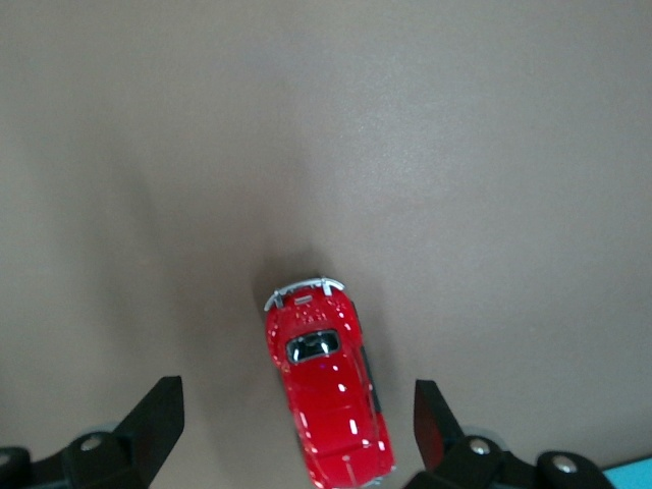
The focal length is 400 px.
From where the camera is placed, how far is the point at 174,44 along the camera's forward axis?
7.31 inches

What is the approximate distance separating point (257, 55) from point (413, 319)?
15.4 centimetres

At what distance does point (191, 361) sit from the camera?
0.21 m

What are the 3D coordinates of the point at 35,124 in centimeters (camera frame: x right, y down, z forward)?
(-14.2, -5.9, 18.9)

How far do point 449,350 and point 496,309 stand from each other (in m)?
0.03

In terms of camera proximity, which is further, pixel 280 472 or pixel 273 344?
pixel 280 472

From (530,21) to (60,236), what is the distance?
255 mm

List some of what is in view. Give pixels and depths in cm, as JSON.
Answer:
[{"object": "red beetle toy", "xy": [326, 392], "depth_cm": 17.6}]

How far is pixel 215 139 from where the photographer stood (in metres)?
0.19

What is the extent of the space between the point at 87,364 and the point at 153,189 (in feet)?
0.33

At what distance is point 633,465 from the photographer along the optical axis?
0.22 meters

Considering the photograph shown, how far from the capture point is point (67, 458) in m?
0.10

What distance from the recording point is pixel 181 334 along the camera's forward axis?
206 millimetres

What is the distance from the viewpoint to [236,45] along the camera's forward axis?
18.7 centimetres

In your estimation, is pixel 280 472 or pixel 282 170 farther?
pixel 280 472

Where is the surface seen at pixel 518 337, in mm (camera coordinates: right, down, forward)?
(103, 50, 212)

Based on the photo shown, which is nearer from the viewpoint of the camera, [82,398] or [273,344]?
[273,344]

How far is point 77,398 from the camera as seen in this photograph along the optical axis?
0.21 meters
